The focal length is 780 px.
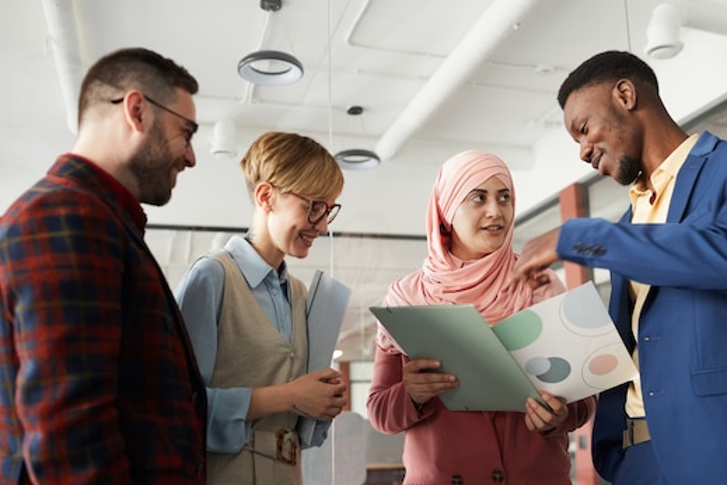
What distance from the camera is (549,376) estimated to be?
164 centimetres

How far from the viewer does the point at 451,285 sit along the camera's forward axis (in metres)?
2.02

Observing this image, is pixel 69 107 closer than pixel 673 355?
No

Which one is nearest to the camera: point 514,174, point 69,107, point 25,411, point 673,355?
point 25,411

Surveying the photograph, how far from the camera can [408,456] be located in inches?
77.2

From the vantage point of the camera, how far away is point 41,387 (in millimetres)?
1056

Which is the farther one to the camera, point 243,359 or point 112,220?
point 243,359

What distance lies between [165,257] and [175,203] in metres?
0.17

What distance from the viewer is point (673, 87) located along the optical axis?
309 centimetres

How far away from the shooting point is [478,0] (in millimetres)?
2790

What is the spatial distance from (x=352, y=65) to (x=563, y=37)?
2.99ft

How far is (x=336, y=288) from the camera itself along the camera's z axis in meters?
1.85

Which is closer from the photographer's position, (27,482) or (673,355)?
(27,482)

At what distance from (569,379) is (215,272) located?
0.78m

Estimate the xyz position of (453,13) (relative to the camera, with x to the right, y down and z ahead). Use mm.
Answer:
(316, -807, 2756)

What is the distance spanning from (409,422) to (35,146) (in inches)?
47.4

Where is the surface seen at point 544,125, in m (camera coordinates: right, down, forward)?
(0.63, -0.41, 2.72)

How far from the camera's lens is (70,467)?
104 centimetres

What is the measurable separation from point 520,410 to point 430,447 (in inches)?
10.3

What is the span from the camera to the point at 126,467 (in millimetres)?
1103

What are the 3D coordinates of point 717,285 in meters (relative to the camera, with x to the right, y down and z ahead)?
(0.67, 0.08, 1.47)

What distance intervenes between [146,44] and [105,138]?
3.28 feet

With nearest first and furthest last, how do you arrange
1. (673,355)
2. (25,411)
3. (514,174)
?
(25,411)
(673,355)
(514,174)
